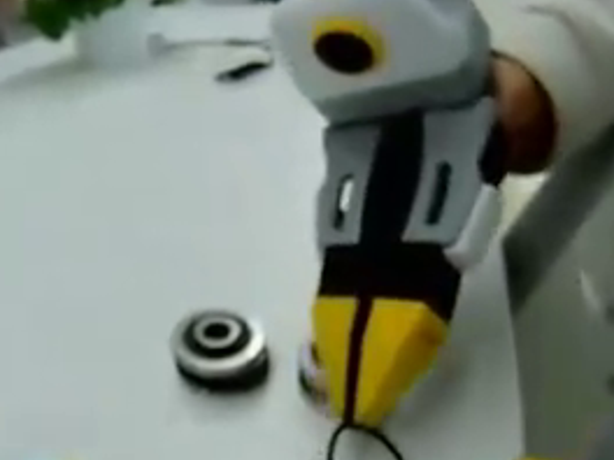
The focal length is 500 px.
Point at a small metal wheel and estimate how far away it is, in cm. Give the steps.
Location: (219, 347)
Opposite edges: (173, 350), (266, 350)
Size in pixels = 266 - 173 = 93 px
Real size: about 4.0 cm
Distance from the camera = focal length * real size / size in pixels = 500 * 4.0 / 93 = 21.5 cm
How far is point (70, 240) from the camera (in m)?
0.31
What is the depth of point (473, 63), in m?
0.17
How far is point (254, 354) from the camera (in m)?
0.21
